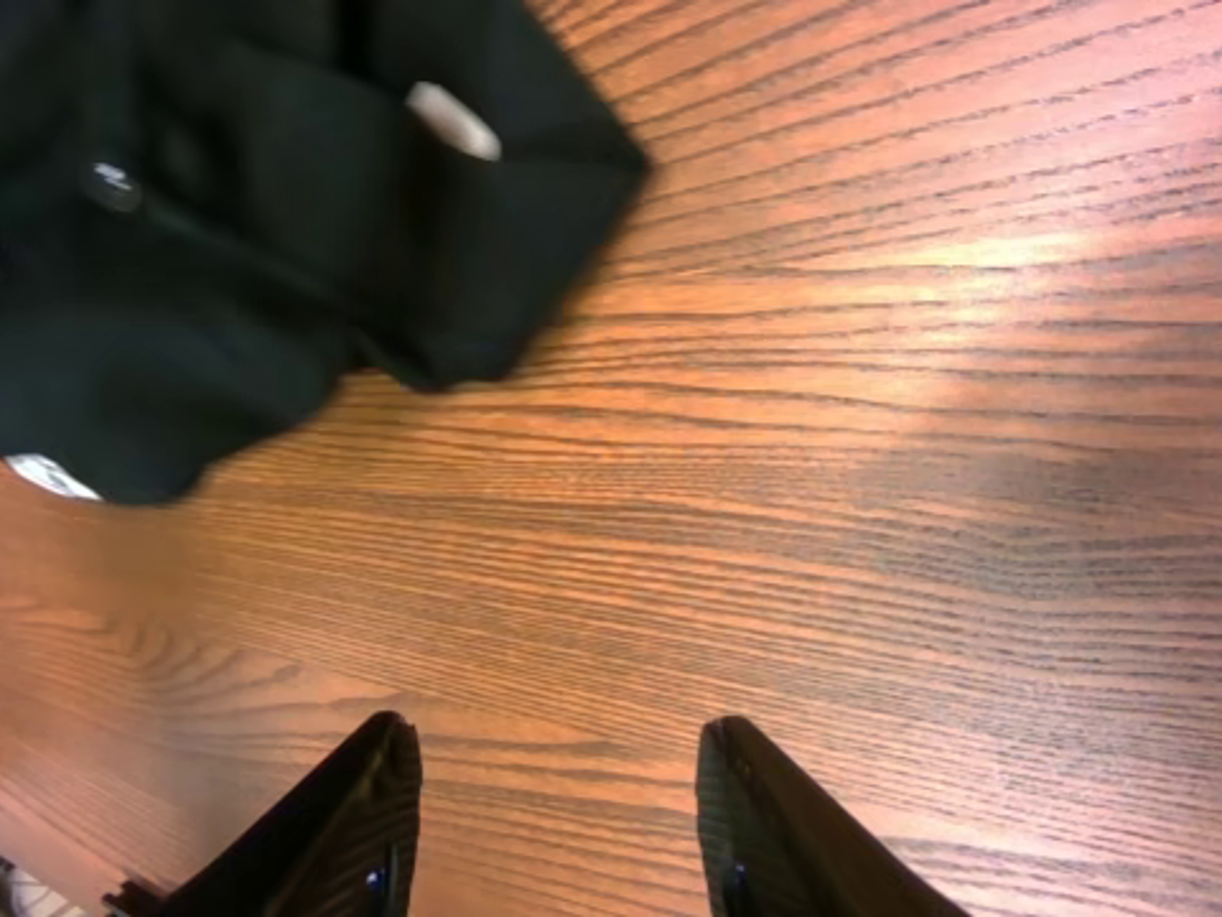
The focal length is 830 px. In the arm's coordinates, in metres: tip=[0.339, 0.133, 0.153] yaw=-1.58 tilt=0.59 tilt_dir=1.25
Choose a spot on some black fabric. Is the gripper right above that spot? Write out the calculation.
Black fabric: pixel (159, 306)
Going straight down, the gripper lands at: (874, 456)
Offset right in the picture ≈ -0.186 m
Offset up in the picture ≈ 0.038 m
Picture right, in the arm's axes = (cos(yaw), sin(yaw)) = (cos(-1.58), sin(-1.58)) = (-0.009, -1.000)
Picture up, in the arm's axes = (-sin(yaw), cos(yaw)) = (1.000, -0.009)
Move = offset right × picture right + offset up × picture up = -0.186 × (-0.009, -1.000) + 0.038 × (1.000, -0.009) = (0.040, 0.186) m
Goal = tip + move = (0.339, 0.133) + (0.040, 0.186) = (0.379, 0.319) m
Distance to move = √(0.040² + 0.186²) = 0.190 m
Lined up (within 0.02 m)? 0.190 ≥ 0.02, so no
